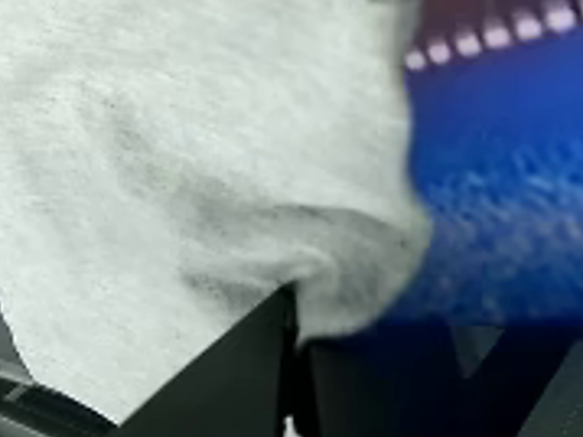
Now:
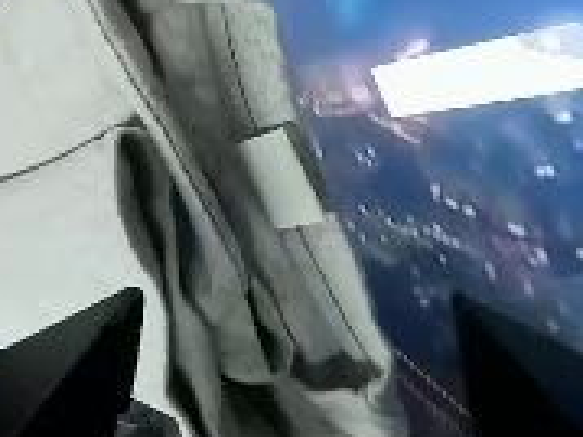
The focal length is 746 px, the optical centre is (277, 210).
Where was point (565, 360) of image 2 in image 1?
on the gripper
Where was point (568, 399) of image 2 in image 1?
on the gripper
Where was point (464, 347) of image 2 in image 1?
on the gripper
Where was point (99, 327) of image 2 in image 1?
on the gripper
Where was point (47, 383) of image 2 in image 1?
on the gripper
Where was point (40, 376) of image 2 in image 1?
on the gripper
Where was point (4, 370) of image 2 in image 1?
on the gripper
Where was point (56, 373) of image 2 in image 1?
on the gripper
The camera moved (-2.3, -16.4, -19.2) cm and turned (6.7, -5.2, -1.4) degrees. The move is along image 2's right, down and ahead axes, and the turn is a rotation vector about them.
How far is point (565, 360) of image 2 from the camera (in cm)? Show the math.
In image 1: it moves with the camera, so can't triangulate
Estimated depth ≈ 15.6 cm
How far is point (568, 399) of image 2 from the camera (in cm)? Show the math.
In image 1: it moves with the camera, so can't triangulate
Estimated depth ≈ 13.8 cm
